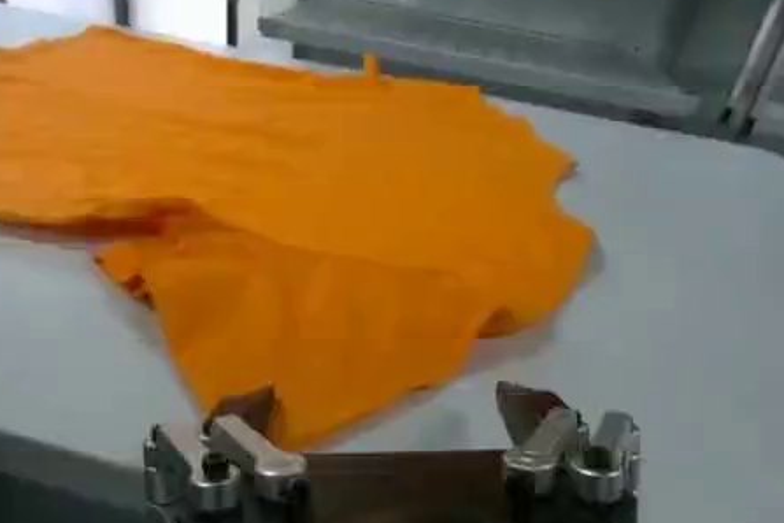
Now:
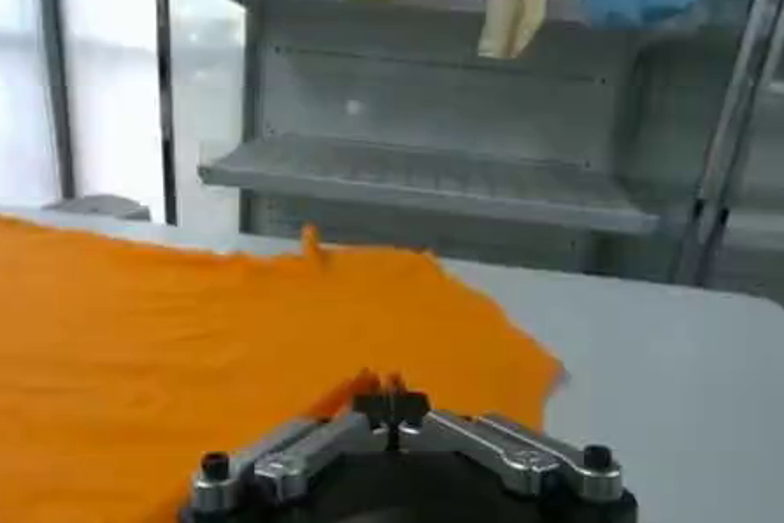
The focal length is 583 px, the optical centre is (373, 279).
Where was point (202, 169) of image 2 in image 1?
[262, 21]
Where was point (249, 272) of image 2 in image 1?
[319, 86]
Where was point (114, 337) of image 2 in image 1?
[217, 112]
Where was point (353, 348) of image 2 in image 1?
[408, 139]
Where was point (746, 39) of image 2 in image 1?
out of view
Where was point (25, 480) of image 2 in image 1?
[173, 176]
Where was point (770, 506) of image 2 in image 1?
[721, 259]
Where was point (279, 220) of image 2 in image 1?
hidden
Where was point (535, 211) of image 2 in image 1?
[578, 86]
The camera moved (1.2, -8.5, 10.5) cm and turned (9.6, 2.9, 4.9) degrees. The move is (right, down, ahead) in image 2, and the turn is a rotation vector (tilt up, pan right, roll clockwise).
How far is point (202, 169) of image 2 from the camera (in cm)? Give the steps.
Same point in image 1: (262, 21)
Lens distortion: small
With the camera's turn undone = (262, 21) rotated by (-9.6, -2.9, -4.9) degrees = (221, 139)
Disparity in y = 139 - 169 = -30 px
Pixels from centre = 139 - 279 = -140 px
Depth = (focal length × move down - pixels from centre × move ahead) / disparity = (583 × (-8.5) - (-140) × 10.5) / (-30) = (-4955.5 - (-1470)) / (-30) = -3485.5 / (-30) = 116.2 cm
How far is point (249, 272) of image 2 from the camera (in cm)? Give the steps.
Same point in image 1: (319, 86)
Lens distortion: small
With the camera's turn undone = (319, 86) rotated by (-9.6, -2.9, -4.9) degrees = (280, 195)
Disparity in y = 195 - 272 = -77 px
Pixels from centre = 195 - 279 = -84 px
Depth = (focal length × move down - pixels from centre × move ahead) / disparity = (583 × (-8.5) - (-84) × 10.5) / (-77) = (-4955.5 - (-882)) / (-77) = -4073.5 / (-77) = 52.9 cm
